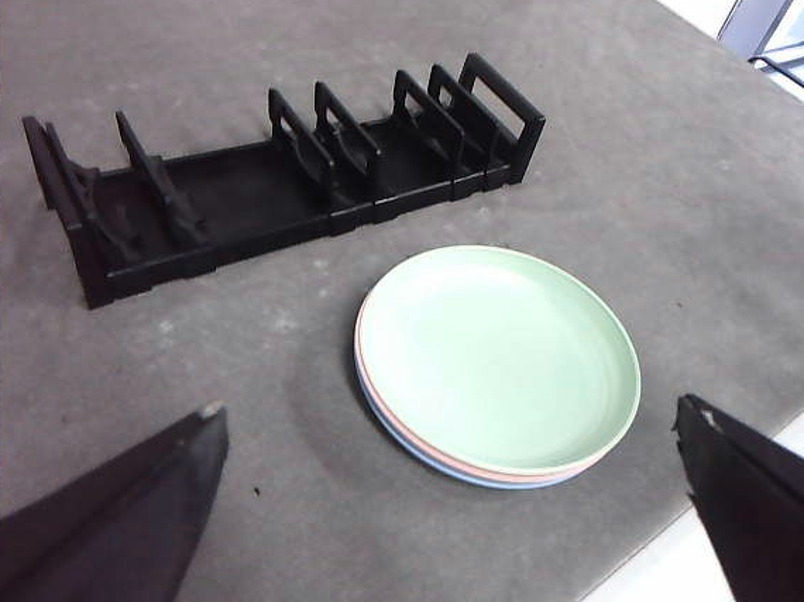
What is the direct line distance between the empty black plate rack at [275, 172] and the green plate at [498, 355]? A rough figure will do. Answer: 10 inches.
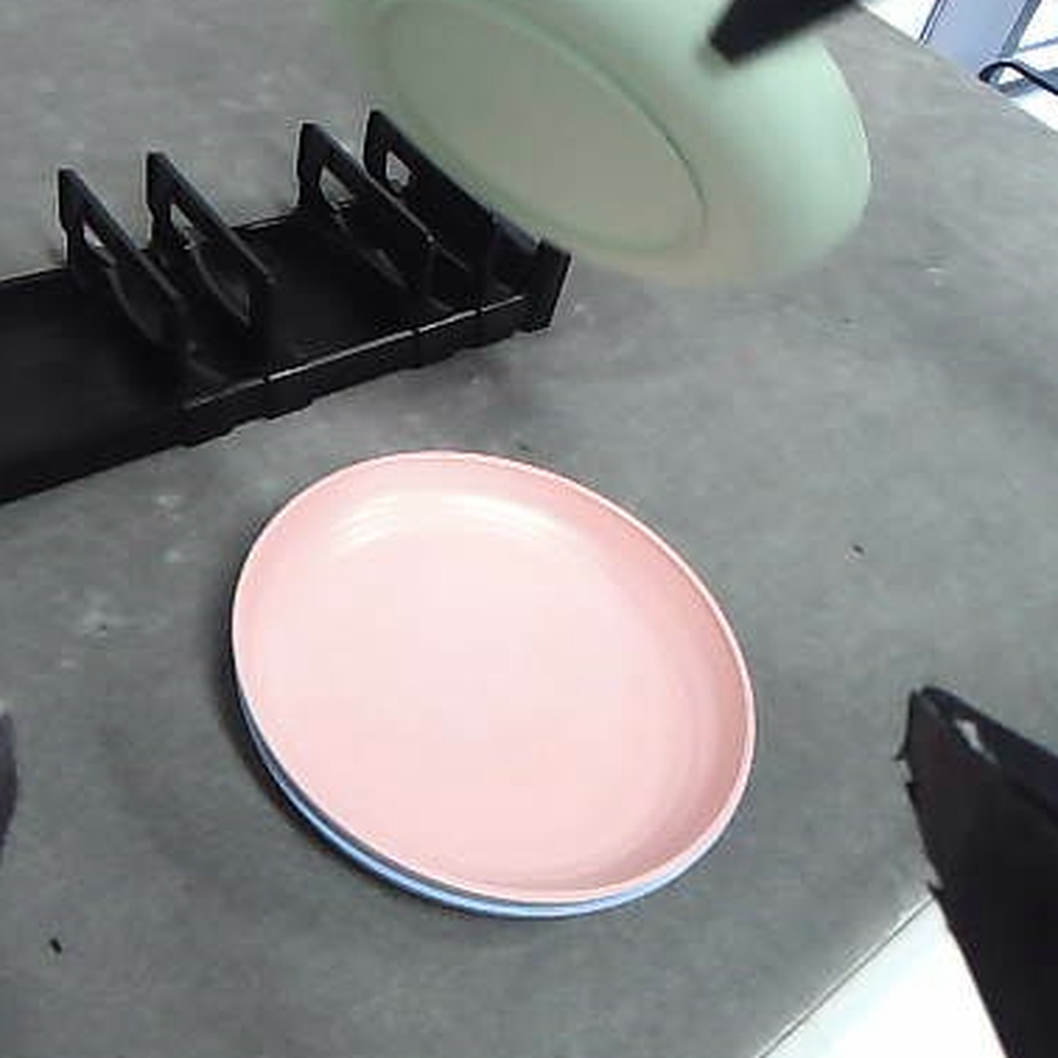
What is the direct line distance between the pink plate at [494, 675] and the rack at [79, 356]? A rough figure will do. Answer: 9 inches.
